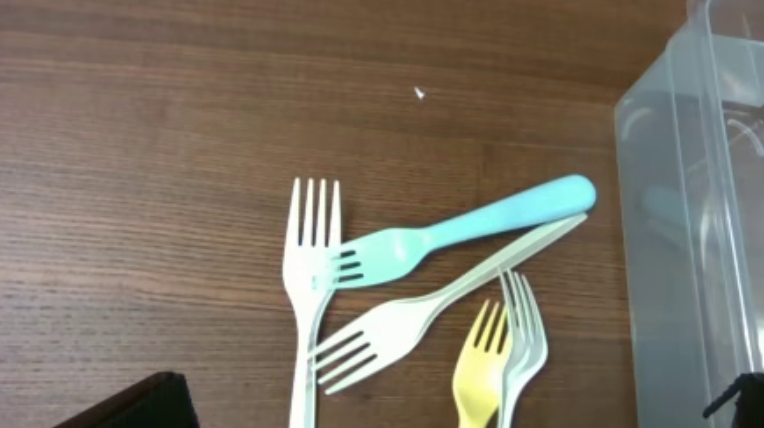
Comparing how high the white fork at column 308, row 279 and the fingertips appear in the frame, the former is higher.
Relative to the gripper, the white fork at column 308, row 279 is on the left.
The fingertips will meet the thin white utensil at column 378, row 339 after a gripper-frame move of 3.9 centimetres left, 10.6 centimetres down and 14.2 centimetres forward.
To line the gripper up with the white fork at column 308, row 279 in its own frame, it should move 7.3 centimetres left and 8.1 centimetres down.
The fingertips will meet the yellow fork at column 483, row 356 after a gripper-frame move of 1.1 centimetres right, 11.9 centimetres down and 14.5 centimetres forward.
